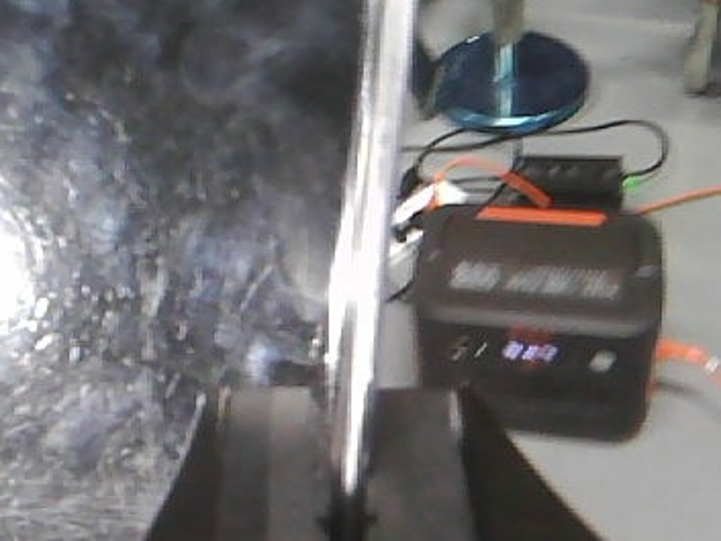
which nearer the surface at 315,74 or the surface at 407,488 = The surface at 407,488
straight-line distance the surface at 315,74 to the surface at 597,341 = 1.119 m
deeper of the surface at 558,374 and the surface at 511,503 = The surface at 558,374
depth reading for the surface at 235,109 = 0.167 m
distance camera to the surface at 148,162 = 0.169 m
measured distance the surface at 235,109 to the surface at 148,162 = 0.018 m
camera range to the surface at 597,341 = 1.237 m
